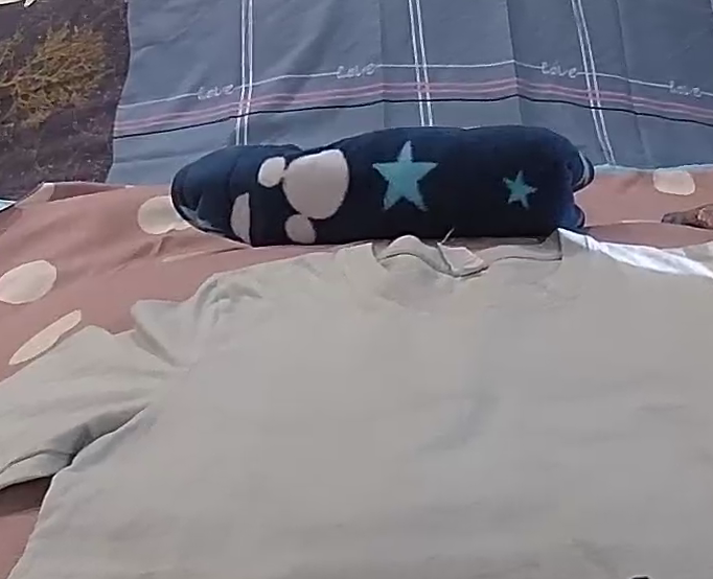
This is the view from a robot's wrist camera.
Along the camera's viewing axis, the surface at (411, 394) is 331 millimetres out.
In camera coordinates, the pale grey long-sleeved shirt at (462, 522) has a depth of 242 millimetres.
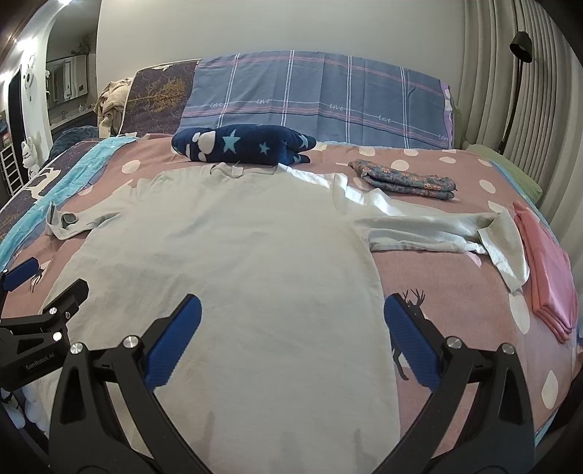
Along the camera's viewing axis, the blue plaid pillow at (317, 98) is 959 millimetres out.
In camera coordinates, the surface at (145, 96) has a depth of 959 millimetres.
